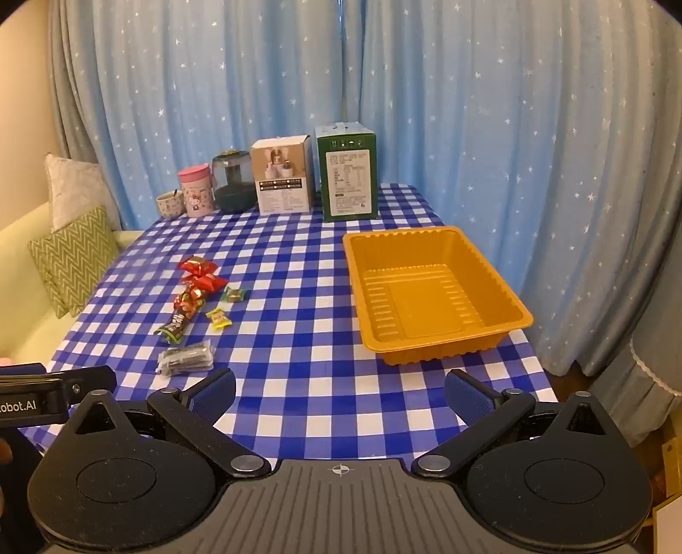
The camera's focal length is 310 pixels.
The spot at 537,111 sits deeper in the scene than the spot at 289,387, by 344 millimeters.
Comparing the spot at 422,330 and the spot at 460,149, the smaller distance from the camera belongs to the spot at 422,330.
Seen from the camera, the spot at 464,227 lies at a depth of 1014 millimeters.
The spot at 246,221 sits 772 millimeters from the camera.
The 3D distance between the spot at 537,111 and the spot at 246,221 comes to 920 millimeters.
